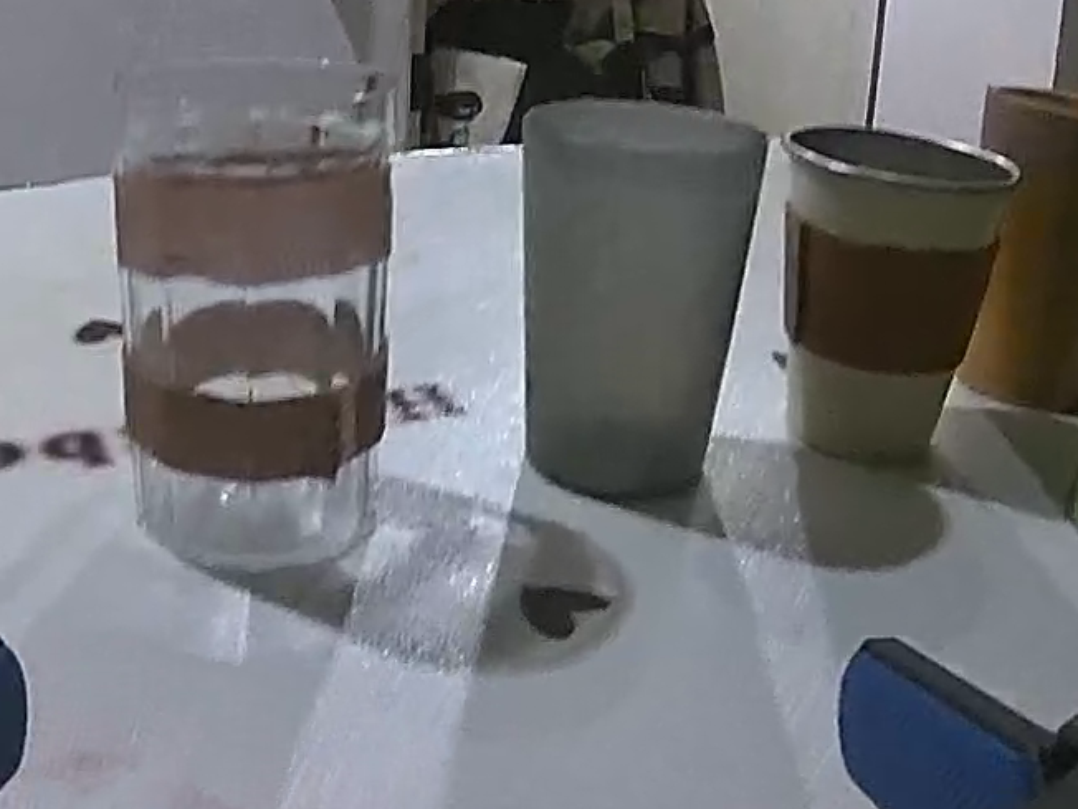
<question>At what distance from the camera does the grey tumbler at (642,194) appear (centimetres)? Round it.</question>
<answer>34cm</answer>
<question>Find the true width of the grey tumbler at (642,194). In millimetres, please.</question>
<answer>64mm</answer>
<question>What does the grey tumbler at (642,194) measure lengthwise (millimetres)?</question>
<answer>127mm</answer>
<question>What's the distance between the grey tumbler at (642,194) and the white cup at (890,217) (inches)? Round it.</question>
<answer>4in</answer>
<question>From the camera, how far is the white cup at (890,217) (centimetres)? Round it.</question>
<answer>37cm</answer>
